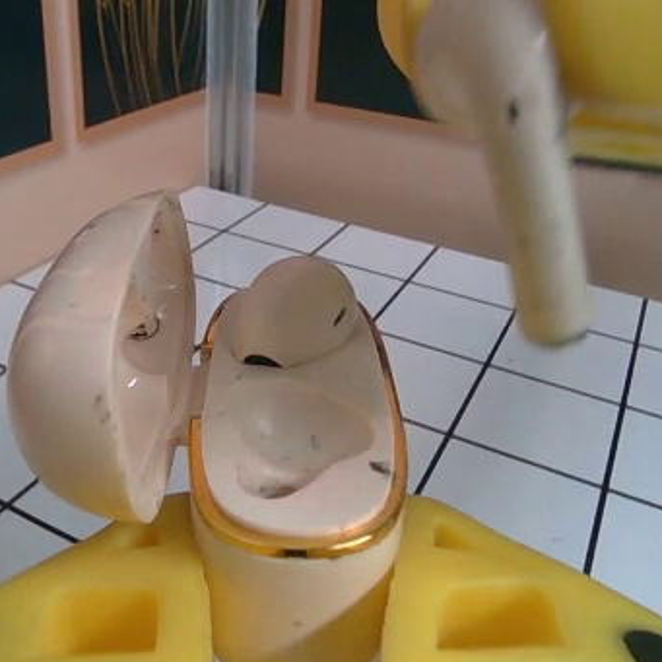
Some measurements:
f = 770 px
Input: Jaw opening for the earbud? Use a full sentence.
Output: A gripper closing on the earbud needs an opening of about 15 millimeters.
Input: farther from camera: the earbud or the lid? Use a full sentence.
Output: Of the earbud and the lid, the more distant from the viewpoint is the earbud.
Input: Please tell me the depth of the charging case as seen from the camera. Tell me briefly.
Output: The scene depth at the charging case is 76 millimeters.
